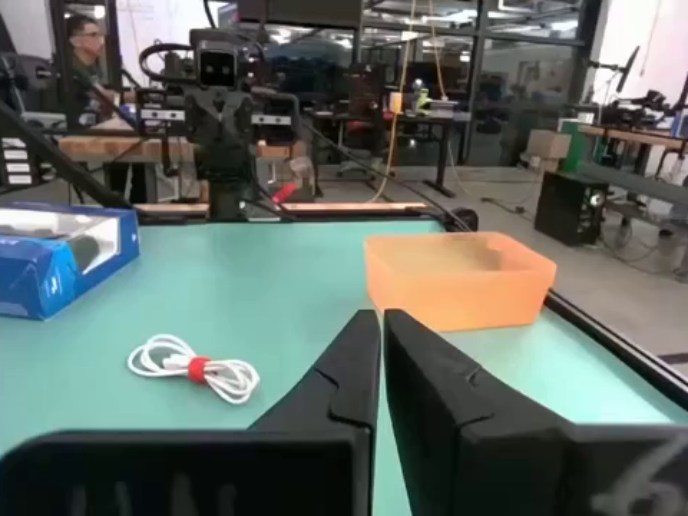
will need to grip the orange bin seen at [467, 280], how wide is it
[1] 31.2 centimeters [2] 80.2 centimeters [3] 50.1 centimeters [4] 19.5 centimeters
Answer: 4
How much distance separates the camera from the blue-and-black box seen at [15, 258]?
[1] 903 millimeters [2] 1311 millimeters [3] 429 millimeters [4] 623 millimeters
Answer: 3
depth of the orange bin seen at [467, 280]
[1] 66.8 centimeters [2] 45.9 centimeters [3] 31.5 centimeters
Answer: 2
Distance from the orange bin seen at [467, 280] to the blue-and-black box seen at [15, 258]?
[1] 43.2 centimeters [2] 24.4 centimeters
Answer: 1
